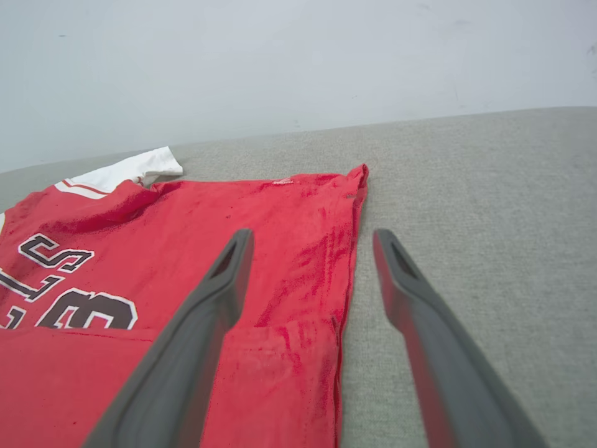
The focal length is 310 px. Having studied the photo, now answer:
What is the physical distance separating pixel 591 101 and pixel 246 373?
63.4 cm

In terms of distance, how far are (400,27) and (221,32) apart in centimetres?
27.6

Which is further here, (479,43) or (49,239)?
(479,43)

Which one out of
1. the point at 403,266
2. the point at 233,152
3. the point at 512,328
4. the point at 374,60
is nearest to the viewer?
the point at 403,266

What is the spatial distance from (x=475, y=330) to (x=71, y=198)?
0.402 meters

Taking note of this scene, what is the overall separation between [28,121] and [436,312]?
2.944 feet

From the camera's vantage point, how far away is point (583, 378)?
0.441 ft

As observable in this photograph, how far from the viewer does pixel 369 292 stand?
187 mm

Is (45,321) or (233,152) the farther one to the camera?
(233,152)

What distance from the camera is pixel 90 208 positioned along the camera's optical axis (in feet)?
0.940

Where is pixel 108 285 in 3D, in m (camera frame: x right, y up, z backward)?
(-0.143, -0.047, -0.233)

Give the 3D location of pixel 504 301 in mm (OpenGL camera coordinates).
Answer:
(118, -44, -167)

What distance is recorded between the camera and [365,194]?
0.251m

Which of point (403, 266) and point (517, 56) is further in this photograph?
point (517, 56)

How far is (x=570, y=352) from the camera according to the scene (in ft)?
0.469

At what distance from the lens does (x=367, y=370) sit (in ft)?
0.514

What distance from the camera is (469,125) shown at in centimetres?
33.0

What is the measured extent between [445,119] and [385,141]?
0.091 m

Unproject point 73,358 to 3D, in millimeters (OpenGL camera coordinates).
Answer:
(-140, -83, -190)

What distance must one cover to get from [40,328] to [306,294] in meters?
0.190

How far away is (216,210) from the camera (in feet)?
0.901

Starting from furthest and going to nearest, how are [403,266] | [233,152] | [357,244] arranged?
[233,152] → [357,244] → [403,266]

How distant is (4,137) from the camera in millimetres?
712
